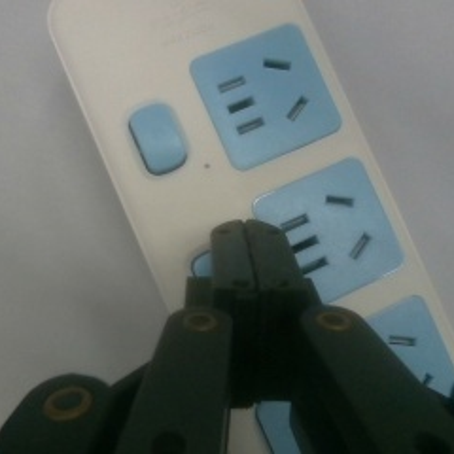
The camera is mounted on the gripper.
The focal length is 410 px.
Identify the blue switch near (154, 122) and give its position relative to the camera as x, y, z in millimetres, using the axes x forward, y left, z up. (110, 14, 28)
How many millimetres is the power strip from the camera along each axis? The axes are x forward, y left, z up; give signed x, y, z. (113, -5, 27)
